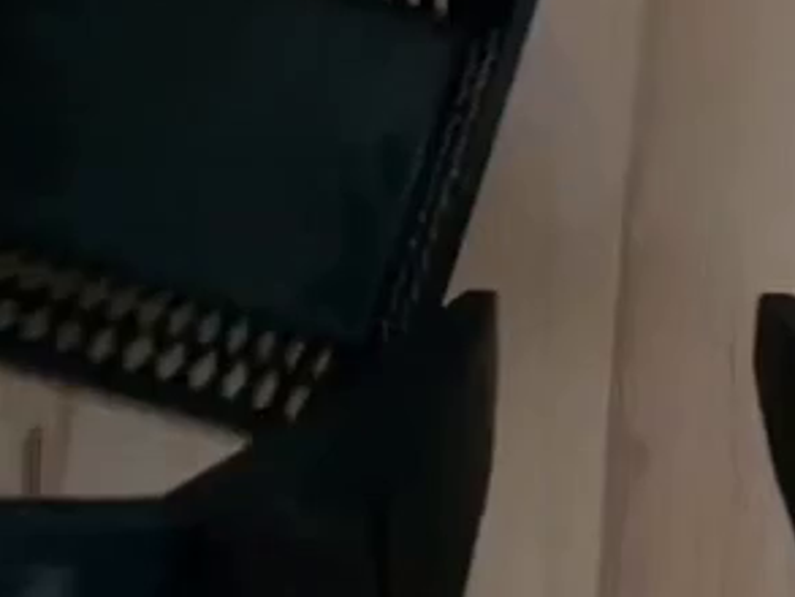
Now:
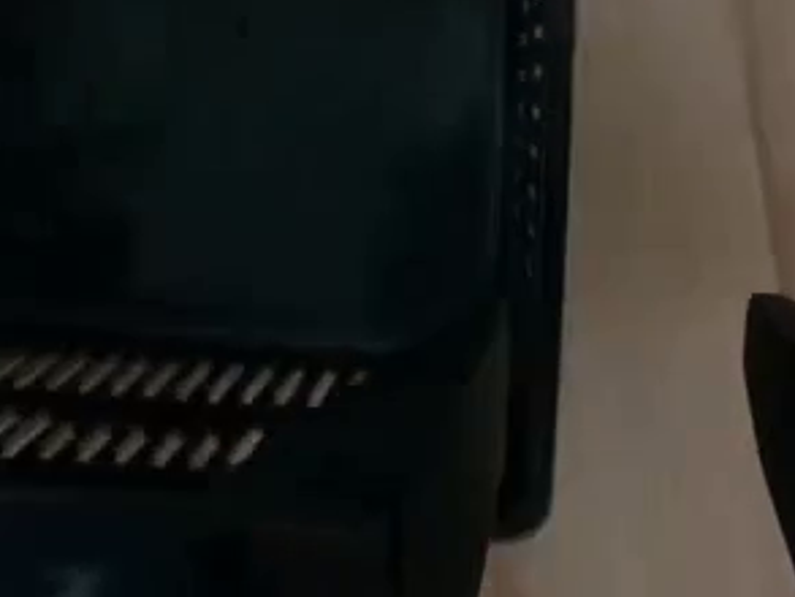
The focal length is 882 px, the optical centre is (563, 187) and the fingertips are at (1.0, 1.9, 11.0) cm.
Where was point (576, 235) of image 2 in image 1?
[468, 245]
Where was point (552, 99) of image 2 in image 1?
[478, 136]
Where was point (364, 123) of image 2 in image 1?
[307, 117]
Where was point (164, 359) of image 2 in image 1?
[66, 266]
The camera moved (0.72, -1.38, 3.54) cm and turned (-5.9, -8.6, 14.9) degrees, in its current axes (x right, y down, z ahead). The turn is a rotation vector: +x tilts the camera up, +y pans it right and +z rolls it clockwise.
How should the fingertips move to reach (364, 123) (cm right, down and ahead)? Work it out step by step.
Match in image 1: (307, 117)
Lens distortion: small
Without the rotation = (307, 117) rotated by (5.9, 8.6, -14.9) degrees = (422, 79)
Shift in x = 422 - 364 = 58 px
Pixels from centre = 422 - 563 = -141 px
Depth = (focal length * move right - pixels from centre * move ahead) / shift = (882 * 0.72 - (-141) * 3.54) / 58 = (635.04 - (-499.14)) / 58 = 1134.18 / 58 = 19.6 cm
Right of the camera = (x - centre x) * depth / focal length = (364 - 563) * 19.6 / 882 = -4.4 cm
Down from the camera = (y - centre y) * depth / focal length = (123 - 187) * 19.6 / 882 = -1.4 cm
Offset = (right, down, depth) - fingertips = (-4.4, -1.4, 19.6) - (1.0, 1.9, 11.0) = (-5.4, -3.3, 8.6) cm
Is that point where the fingertips would close? no
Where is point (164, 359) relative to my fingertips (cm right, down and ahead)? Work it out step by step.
Match in image 1: (66, 266)
Lens distortion: small
Without the rotation = (66, 266) rotated by (5.9, 8.6, -14.9) degrees = (253, 273)
Shift in x = 253 - 164 = 89 px
Pixels from centre = 253 - 563 = -310 px
Depth = (focal length * move right - pixels from centre * move ahead) / shift = (882 * 0.72 - (-310) * 3.54) / 89 = (635.04 - (-1097.4)) / 89 = 1732.44 / 89 = 19.5 cm
Right of the camera = (x - centre x) * depth / focal length = (164 - 563) * 19.5 / 882 = -8.8 cm
Down from the camera = (y - centre y) * depth / focal length = (359 - 187) * 19.5 / 882 = 3.8 cm
Offset = (right, down, depth) - fingertips = (-8.8, 3.8, 19.5) - (1.0, 1.9, 11.0) = (-9.8, 1.9, 8.5) cm
Is that point where the fingertips would close? no
